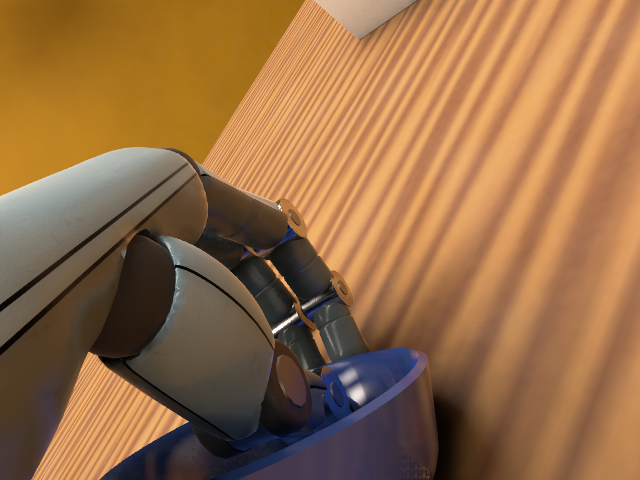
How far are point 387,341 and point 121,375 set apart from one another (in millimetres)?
123

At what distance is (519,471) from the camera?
13.8 cm

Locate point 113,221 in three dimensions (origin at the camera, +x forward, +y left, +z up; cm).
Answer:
(10.1, 3.8, 0.3)

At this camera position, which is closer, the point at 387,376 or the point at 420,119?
the point at 387,376

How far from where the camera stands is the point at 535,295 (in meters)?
0.17

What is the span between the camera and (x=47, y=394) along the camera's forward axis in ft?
0.23

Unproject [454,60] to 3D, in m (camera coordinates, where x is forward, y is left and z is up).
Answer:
(0.310, -0.075, 0.100)

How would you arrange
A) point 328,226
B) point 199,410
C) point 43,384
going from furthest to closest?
point 328,226 → point 199,410 → point 43,384

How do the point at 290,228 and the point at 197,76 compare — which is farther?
the point at 197,76

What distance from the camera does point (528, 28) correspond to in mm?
261

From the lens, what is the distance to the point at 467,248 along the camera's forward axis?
8.08 inches

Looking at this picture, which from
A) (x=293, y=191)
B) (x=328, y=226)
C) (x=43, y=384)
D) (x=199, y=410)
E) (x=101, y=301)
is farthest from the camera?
(x=293, y=191)

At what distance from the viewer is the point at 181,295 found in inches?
4.18

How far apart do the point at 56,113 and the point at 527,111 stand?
1.88 m

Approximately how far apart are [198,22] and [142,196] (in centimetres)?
210.8

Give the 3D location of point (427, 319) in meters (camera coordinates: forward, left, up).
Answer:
(0.201, -0.039, -0.029)

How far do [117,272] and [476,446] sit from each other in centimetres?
10.9

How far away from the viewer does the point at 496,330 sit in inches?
6.72

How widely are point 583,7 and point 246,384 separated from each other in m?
0.21

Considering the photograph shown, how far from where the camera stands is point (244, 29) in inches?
82.94

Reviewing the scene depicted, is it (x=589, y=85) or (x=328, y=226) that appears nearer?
(x=589, y=85)

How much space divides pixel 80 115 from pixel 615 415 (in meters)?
1.98

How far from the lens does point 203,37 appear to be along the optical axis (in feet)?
6.68
